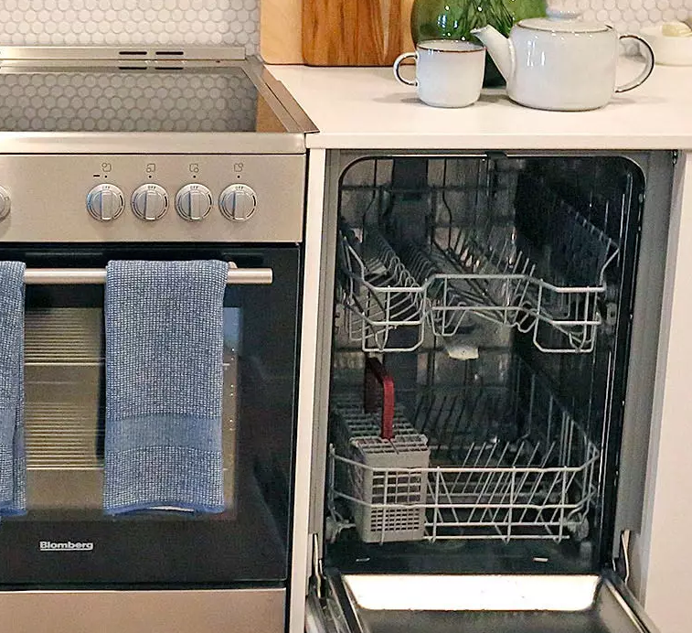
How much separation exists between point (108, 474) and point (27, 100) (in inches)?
22.7

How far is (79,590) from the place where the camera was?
2321mm

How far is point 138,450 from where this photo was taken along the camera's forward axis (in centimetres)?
222

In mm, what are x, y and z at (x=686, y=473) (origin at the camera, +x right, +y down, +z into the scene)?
(491, 226, 2361)

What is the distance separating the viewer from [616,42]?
2.29 m

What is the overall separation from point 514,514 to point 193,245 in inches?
28.0

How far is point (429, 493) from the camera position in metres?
2.51

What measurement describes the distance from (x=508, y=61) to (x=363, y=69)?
1.17 ft

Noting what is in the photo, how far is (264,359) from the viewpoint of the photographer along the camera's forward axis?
2.26 m

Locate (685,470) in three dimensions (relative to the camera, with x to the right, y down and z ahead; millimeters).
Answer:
(489, 221, 2359)

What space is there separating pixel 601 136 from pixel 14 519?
0.98 metres

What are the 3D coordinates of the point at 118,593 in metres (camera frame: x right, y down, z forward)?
(-0.32, 0.39, 2.33)

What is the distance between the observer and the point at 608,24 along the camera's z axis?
2742mm

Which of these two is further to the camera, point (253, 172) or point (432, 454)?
point (432, 454)

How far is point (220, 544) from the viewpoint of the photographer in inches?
91.7

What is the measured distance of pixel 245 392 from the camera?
2.27 m

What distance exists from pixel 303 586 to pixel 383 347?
367 mm

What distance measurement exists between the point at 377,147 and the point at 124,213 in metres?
0.35

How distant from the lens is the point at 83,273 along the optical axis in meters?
2.15
